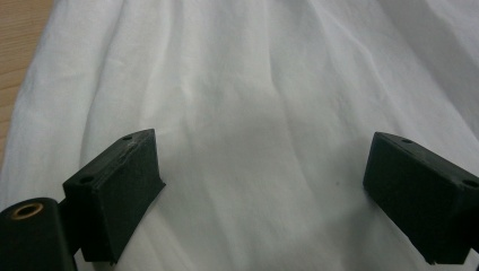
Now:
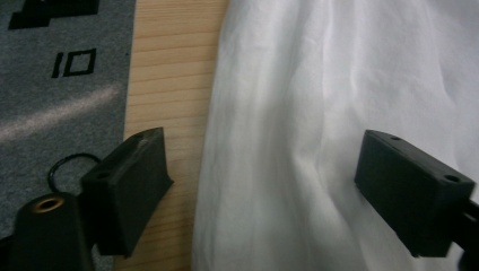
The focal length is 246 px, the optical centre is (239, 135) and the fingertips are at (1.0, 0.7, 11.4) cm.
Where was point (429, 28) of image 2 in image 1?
[261, 18]
